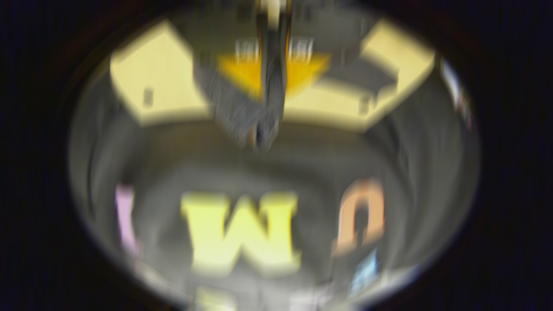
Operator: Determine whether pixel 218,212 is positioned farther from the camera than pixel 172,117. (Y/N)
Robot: N
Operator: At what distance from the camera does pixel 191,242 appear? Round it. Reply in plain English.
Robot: Estimated at 27 centimetres.
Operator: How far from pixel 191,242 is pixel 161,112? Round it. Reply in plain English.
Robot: My estimate is 57 centimetres.
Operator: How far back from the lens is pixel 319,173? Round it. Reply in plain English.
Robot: Around 45 centimetres.
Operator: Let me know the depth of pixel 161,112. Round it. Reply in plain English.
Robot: I'd estimate 41 centimetres.
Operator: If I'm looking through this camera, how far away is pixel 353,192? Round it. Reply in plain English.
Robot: 45 centimetres, roughly.
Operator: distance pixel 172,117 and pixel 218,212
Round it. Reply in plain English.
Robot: They're about 49 centimetres apart.
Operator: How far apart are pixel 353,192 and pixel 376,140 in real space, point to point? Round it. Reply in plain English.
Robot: That's roughly 35 centimetres.
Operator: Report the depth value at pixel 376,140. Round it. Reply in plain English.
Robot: Roughly 57 centimetres.
